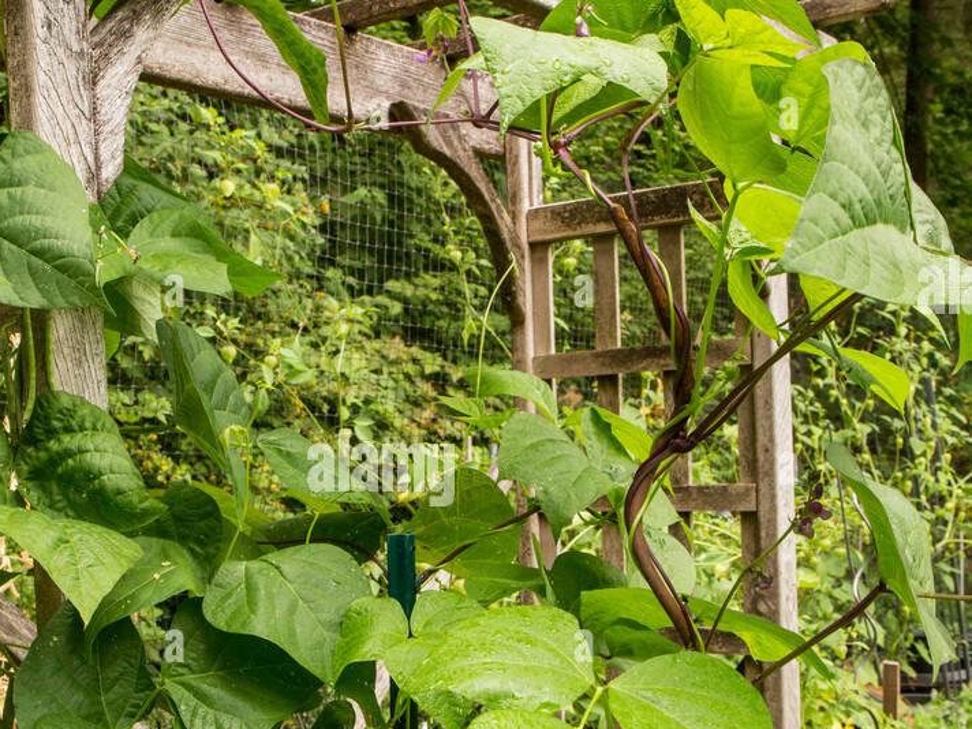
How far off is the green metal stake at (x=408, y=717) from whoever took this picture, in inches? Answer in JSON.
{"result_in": 63.1}

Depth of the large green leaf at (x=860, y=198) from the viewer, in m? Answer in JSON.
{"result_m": 1.029}

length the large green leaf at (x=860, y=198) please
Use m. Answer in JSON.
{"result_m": 0.148}

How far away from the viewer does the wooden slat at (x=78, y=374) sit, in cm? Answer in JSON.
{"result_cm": 158.1}

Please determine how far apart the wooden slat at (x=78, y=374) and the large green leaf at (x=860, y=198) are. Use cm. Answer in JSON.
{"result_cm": 81.2}

